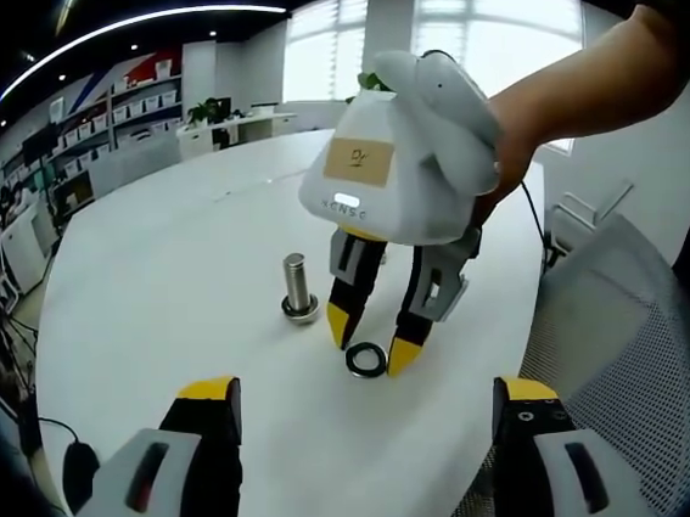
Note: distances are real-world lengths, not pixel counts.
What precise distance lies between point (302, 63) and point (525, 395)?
161.81 inches

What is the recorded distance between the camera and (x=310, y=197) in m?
0.094

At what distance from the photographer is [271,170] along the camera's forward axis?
25.74 inches

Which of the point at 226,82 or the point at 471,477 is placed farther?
the point at 226,82

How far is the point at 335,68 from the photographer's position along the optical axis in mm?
2764

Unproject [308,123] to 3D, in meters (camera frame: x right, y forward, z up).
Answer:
(-0.540, 3.305, 1.933)

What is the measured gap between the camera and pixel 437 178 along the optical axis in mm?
78

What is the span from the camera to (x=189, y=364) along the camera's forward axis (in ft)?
0.622

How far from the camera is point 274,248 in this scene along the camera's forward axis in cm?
34.6

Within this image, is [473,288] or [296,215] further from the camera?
[296,215]

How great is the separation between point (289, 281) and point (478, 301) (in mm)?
215

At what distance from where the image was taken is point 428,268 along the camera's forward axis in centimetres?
14.6

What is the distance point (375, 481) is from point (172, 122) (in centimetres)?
393.2

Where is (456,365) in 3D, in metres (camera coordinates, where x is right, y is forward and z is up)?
(0.100, 0.202, -0.096)

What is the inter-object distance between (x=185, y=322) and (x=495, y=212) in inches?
23.70

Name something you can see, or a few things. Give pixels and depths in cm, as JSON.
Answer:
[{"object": "upright bolt", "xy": [298, 288], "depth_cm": 21.5}]

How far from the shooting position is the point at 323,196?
90mm

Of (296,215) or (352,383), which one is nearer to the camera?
(352,383)
